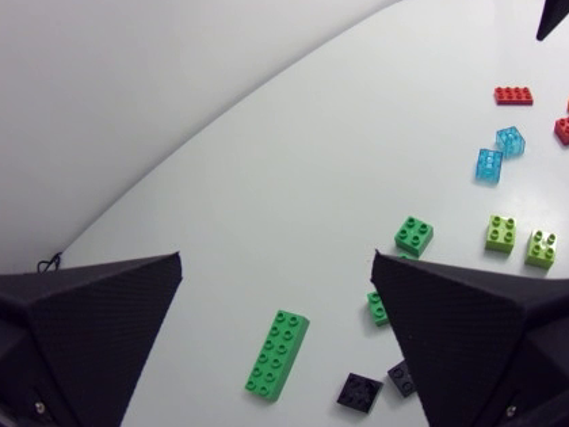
The camera sees the long green brick at (278, 354) at a depth of 29 centimeters.
The camera sees the spot at pixel (243, 248) at a depth of 42 centimeters.
The camera sees the tabletop at (224, 185) at a depth of 52 centimeters.
The camera sees the spot at pixel (179, 422) at a depth of 30 centimeters.
The camera sees the spot at pixel (420, 64) at a depth of 49 centimeters.
